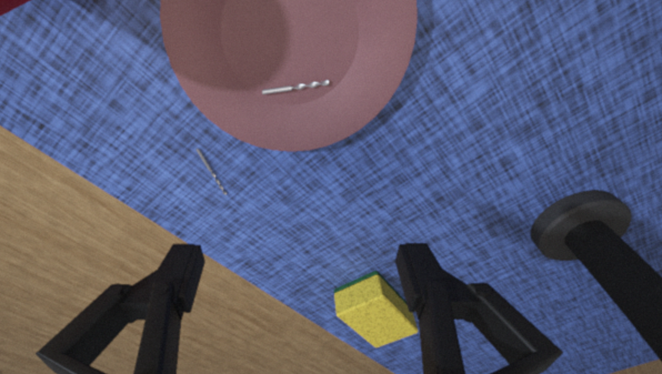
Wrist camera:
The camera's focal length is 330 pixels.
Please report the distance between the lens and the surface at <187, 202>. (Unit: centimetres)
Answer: 33.2
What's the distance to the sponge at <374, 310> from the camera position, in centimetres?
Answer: 40.4
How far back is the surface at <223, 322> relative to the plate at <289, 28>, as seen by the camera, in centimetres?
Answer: 172.6
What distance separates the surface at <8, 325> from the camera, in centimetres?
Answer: 182.2
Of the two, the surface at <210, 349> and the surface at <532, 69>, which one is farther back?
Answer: surface at <210, 349>
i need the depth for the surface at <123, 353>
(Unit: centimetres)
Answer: 209.6
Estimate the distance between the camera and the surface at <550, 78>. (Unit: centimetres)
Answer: 29.2
